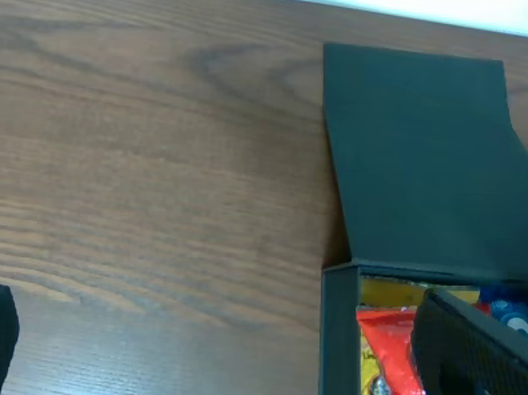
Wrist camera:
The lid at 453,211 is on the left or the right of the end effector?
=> right
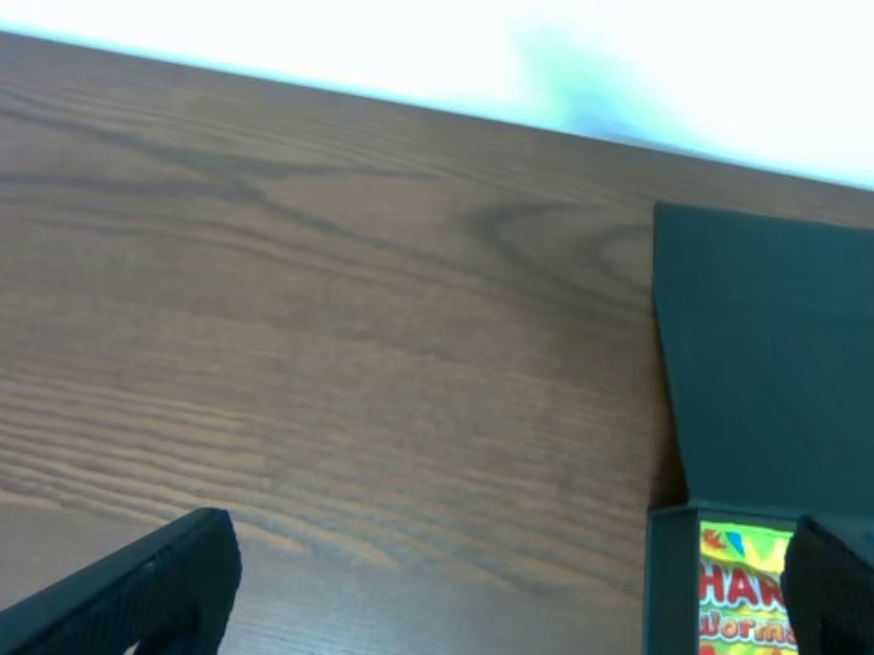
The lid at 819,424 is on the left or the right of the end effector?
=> right
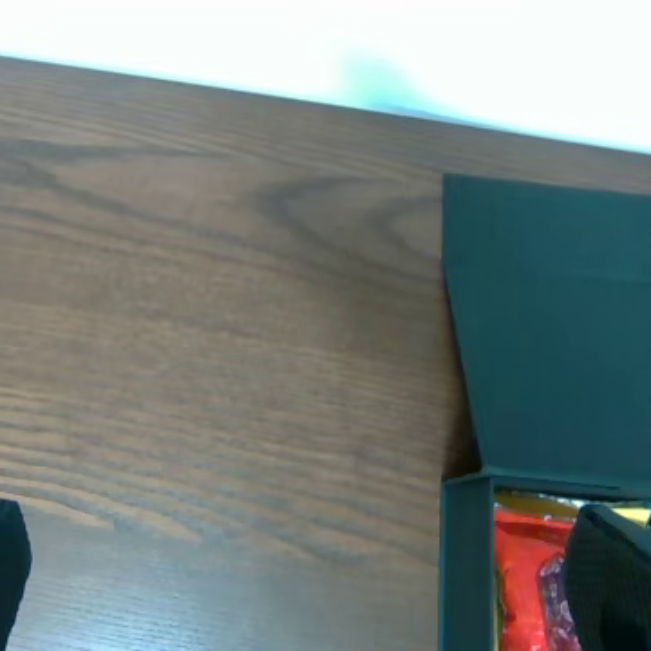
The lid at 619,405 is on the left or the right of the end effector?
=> right
